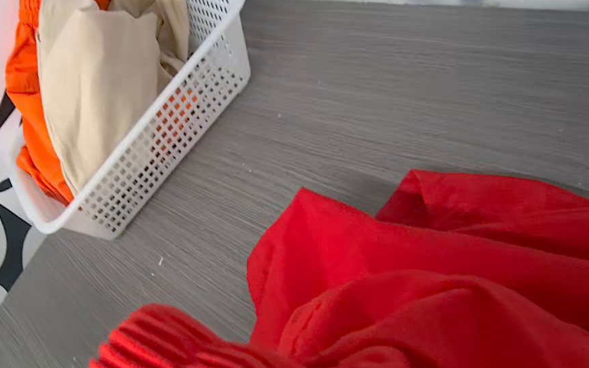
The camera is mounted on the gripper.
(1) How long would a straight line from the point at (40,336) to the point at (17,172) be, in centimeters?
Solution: 21.5
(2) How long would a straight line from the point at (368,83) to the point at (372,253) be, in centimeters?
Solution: 23.0
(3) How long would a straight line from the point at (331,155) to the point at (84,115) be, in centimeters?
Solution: 27.8
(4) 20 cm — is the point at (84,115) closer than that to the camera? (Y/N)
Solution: N.
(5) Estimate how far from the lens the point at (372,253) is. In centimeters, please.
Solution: 36.3
